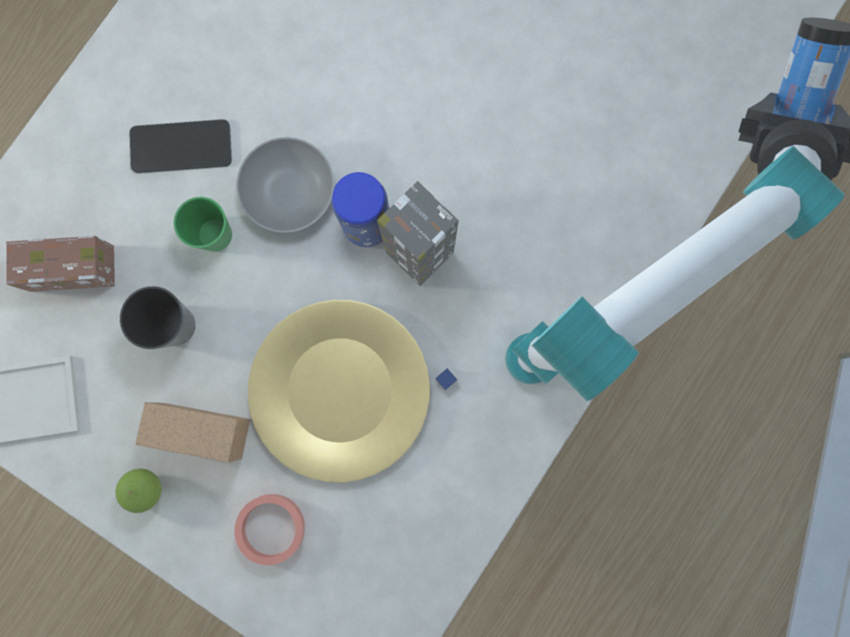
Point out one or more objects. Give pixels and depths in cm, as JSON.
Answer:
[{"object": "box", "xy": [60, 263], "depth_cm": 114.4}, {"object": "plate", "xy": [338, 391], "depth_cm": 118.8}]

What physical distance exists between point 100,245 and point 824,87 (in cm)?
95.9

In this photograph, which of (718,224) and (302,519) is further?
(302,519)

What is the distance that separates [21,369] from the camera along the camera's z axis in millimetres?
1194

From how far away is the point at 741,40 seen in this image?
1.250 m

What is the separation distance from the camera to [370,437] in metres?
1.178

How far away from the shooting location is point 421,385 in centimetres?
117.6

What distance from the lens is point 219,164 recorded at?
1.223 m

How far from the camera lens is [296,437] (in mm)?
1176

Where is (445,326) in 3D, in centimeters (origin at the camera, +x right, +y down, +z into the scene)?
(3.1, 1.2, 120.2)

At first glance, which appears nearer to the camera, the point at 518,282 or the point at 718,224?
the point at 718,224

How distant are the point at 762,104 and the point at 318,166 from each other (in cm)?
62.1

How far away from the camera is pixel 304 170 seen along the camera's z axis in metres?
1.225

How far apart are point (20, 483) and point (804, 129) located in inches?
78.03

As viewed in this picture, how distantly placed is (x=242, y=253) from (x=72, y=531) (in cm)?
120.6

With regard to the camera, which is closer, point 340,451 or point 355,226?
point 355,226

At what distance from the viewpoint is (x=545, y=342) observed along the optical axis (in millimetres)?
615

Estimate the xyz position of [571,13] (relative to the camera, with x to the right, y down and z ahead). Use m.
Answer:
(0.226, -0.473, 1.256)
